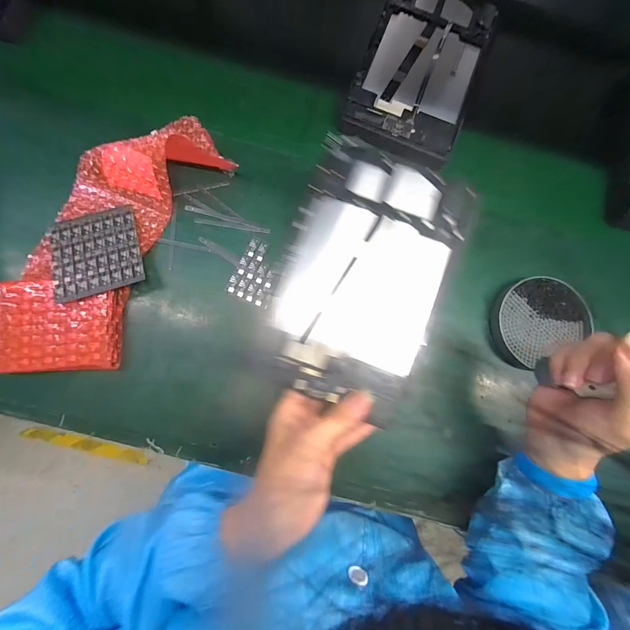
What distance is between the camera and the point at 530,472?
10.82 inches

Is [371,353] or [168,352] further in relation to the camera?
[168,352]

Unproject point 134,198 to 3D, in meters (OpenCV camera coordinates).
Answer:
(-0.219, -0.142, 0.355)

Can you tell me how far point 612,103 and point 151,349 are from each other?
75.6 centimetres

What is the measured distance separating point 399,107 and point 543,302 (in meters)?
0.307

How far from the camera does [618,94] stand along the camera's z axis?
1.458 ft

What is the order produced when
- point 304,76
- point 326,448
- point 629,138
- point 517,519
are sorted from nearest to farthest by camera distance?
point 326,448 < point 517,519 < point 629,138 < point 304,76

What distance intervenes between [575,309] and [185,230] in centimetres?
48.7

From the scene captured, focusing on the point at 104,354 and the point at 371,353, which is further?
the point at 104,354

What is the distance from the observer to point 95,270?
0.328 meters

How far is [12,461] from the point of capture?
0.891 m

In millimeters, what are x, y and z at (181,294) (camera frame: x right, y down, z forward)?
(-160, -24, 351)

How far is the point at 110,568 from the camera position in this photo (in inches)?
10.01

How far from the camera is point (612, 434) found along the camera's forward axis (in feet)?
0.673

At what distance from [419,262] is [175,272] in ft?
0.915

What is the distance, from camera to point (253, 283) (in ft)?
1.163

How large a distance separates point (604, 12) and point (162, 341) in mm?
1470

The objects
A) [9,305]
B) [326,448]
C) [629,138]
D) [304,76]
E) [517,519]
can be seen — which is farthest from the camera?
[304,76]

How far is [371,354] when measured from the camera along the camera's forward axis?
0.907ft

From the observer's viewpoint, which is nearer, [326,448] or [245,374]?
[326,448]

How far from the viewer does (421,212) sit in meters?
0.287

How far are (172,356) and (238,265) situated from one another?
132mm

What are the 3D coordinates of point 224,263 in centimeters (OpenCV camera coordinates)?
(-11.0, -6.3, 35.7)
